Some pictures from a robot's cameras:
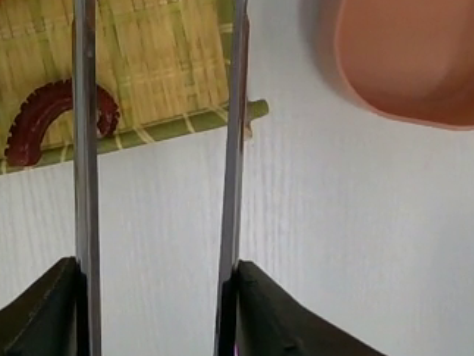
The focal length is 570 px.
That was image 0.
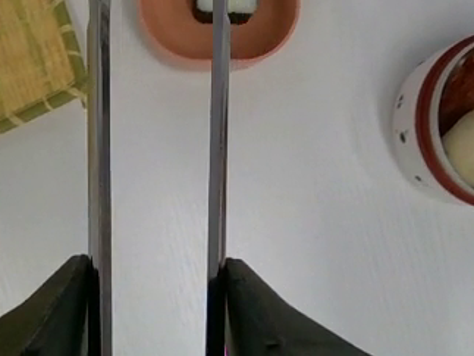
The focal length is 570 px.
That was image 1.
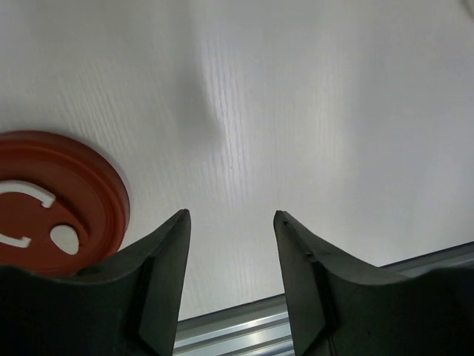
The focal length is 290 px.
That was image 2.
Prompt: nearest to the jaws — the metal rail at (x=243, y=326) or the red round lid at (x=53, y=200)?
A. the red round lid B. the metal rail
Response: A

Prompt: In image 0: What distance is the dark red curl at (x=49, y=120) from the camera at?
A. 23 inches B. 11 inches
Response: B

